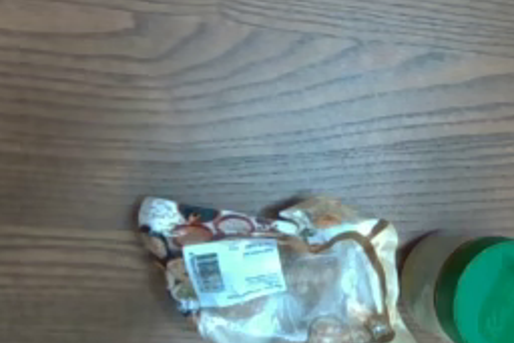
Input: Does the white barcode label at <231, 265> fit in 2 inches of space side to side? Answer yes or no.
Output: yes
Input: what length is the white barcode label at <231, 265>
Output: about 1.9 inches
Input: How far is the jar lid from me, looking through this camera?
Output: about 13.4 inches
